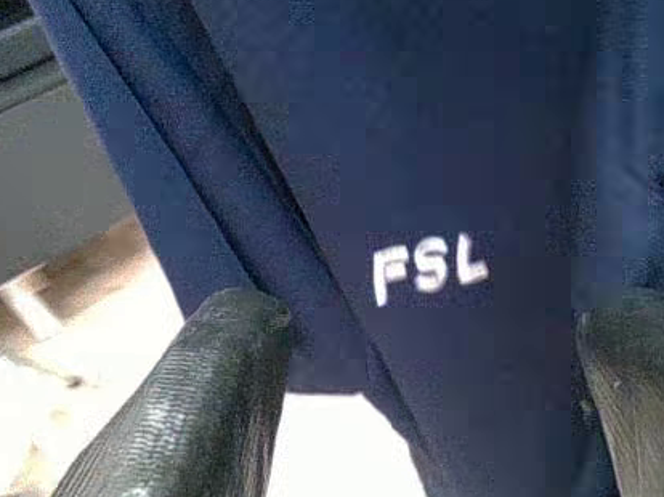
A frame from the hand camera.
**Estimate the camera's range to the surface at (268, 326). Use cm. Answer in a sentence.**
In this image, the depth of the surface at (268, 326) is roughly 8.6 centimetres.

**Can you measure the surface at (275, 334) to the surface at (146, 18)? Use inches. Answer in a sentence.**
distance from the surface at (275, 334) to the surface at (146, 18) is roughly 3.4 inches

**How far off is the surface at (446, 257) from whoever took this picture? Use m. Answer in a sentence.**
The distance between the lens and the surface at (446, 257) is 0.165 metres.

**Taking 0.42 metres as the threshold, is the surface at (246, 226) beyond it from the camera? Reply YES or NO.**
NO

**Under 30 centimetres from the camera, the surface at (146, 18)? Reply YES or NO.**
YES

